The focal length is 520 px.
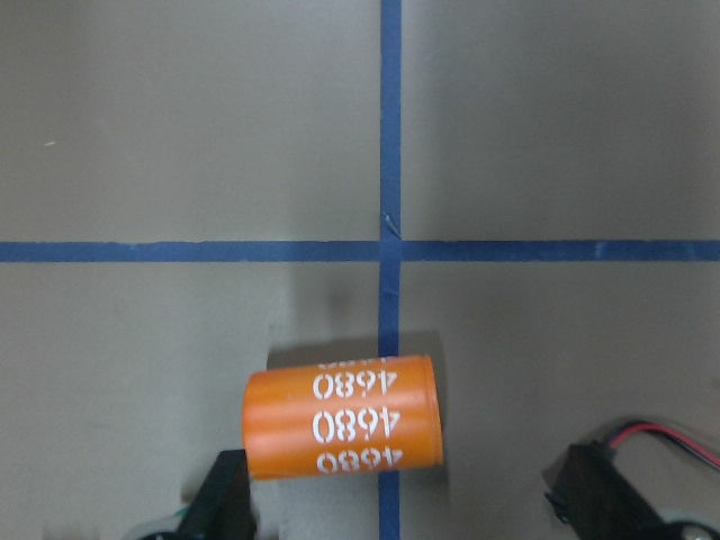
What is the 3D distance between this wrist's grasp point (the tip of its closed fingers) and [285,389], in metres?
0.069

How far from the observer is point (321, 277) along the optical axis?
25.5 centimetres

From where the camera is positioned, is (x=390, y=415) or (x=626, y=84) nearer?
(x=390, y=415)

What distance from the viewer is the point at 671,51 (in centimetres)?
24.3

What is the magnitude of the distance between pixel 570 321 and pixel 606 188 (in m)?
0.066

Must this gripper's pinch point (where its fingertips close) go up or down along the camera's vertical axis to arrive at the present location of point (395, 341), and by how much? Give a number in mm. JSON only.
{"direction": "up", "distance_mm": 23}

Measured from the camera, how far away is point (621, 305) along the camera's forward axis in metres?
0.252

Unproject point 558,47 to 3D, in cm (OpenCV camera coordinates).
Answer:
(9.1, -10.5, 24.5)

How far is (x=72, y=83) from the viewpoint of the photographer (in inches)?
10.04

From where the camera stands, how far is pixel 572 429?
9.94 inches

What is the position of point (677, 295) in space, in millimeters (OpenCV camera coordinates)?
(150, 13, 249)

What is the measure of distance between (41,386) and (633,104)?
321mm

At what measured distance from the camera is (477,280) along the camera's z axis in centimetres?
25.3

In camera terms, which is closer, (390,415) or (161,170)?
(390,415)

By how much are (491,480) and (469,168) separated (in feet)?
0.502

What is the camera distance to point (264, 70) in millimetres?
252

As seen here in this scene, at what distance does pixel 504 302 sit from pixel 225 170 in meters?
0.151

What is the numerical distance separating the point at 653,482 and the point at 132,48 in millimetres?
330

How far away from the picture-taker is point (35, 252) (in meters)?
0.257

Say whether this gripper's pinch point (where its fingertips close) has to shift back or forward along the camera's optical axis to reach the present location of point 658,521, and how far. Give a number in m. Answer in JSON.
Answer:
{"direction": "back", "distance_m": 0.051}

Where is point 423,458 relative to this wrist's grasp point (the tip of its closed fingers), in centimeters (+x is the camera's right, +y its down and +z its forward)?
(1.1, 1.7, 4.7)

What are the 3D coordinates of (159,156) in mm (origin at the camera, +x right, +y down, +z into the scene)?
(-101, -55, 255)

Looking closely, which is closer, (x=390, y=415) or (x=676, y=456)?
(x=390, y=415)

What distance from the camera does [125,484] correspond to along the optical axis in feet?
0.850

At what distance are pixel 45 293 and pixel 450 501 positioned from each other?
22.7 cm
